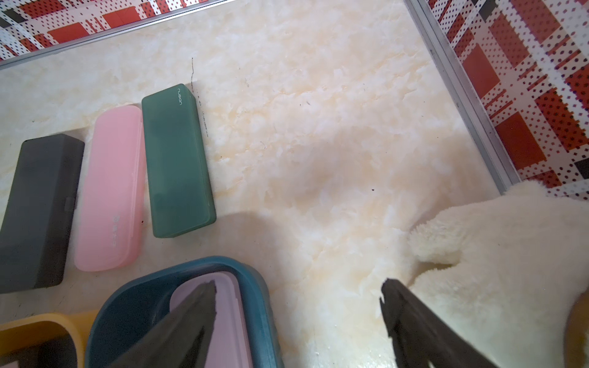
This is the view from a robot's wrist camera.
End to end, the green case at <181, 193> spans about 204 mm.
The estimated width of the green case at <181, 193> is 80 mm.
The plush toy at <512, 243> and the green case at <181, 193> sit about 329 mm from each other.
